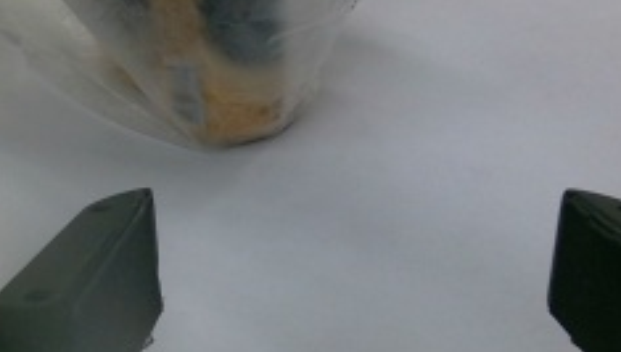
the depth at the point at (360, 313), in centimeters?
About 18.6 cm

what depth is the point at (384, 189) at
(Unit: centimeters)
About 22.7 cm

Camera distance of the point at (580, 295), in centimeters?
About 9.1 cm

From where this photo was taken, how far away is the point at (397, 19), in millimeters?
About 324 mm

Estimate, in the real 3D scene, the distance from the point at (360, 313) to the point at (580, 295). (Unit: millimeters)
About 102 mm

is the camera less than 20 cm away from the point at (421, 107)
No

